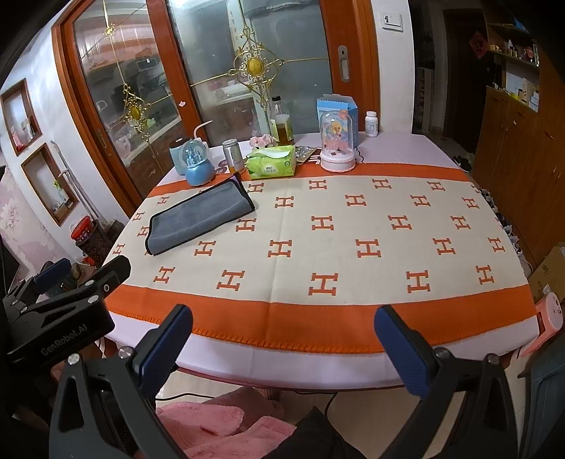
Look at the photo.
The true length of the green tissue pack, not its pixel size, is 14.6 cm.
The distance separating the green tissue pack at (271, 161) and the silver can at (230, 147) is roughly 15.2 cm.
